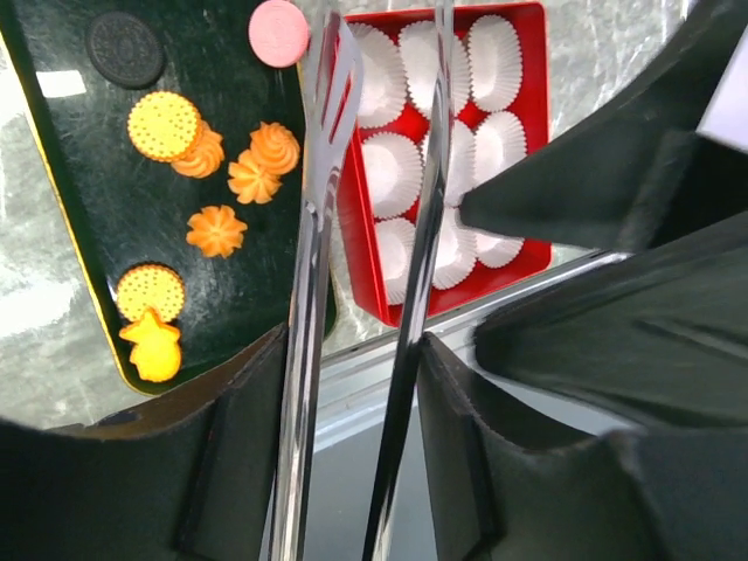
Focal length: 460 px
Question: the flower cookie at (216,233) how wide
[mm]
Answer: About 37 mm, judging by the image.

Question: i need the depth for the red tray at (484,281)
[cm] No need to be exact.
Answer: 47 cm or so.

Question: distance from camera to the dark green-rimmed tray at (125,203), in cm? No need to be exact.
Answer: About 33 cm from the camera.

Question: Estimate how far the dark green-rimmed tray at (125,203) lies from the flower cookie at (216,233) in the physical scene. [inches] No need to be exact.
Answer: Roughly 3 in.

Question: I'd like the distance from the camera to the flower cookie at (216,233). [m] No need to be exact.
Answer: Close to 0.36 m.

